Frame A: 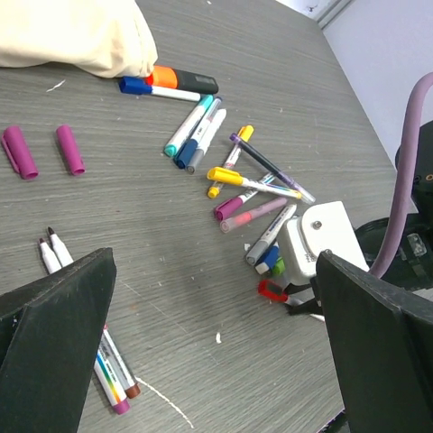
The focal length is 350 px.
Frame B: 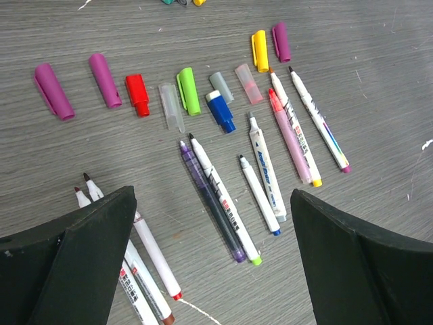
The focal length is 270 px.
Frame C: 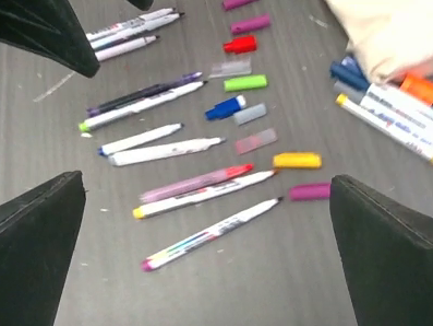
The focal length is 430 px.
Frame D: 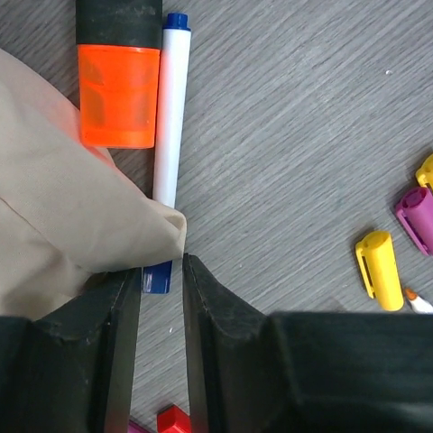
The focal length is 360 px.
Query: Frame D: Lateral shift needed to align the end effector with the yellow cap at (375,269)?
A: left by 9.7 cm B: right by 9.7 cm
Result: B
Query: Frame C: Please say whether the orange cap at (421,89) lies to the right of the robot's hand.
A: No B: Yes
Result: B
